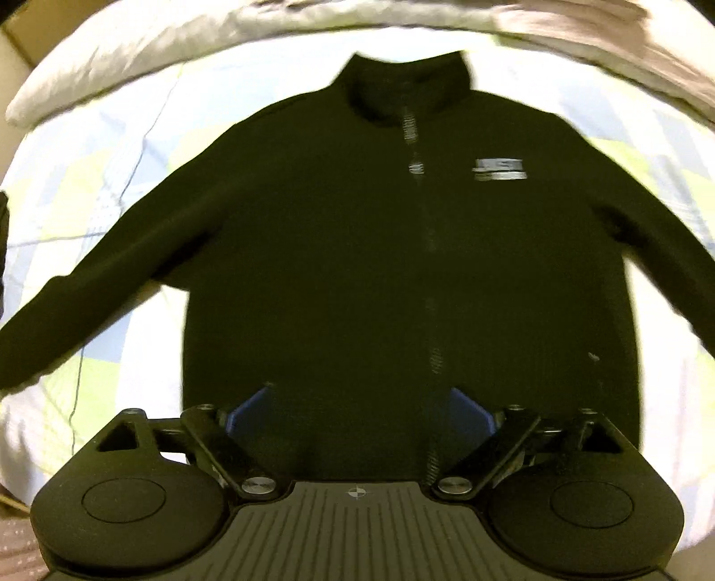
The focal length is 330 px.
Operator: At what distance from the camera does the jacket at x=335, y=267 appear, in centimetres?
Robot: 27
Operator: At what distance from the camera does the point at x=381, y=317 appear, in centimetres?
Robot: 26
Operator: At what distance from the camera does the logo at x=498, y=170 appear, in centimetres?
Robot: 28
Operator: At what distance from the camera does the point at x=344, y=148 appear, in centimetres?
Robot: 29
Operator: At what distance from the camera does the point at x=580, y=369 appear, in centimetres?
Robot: 22
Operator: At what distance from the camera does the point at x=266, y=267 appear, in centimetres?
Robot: 28
